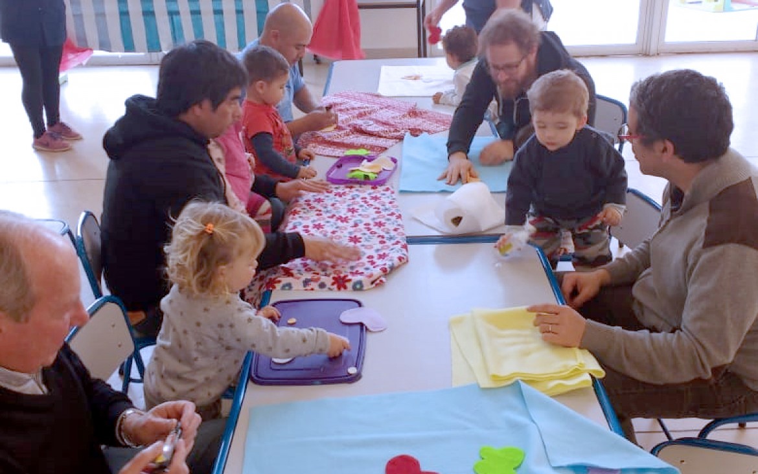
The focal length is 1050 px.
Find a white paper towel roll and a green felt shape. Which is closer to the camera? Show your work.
White paper towel roll: pixel (464, 211), depth ≈ 305.2 cm
Green felt shape: pixel (499, 460), depth ≈ 222.0 cm
Compare the depths: 222.0 < 305.2
Closer to the camera: green felt shape
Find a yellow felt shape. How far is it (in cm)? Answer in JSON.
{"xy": [516, 353], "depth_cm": 249.8}
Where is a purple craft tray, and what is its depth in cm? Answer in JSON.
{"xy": [315, 361], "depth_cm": 251.8}
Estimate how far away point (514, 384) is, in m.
2.418
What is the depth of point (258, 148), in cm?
358.3
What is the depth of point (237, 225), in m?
2.485
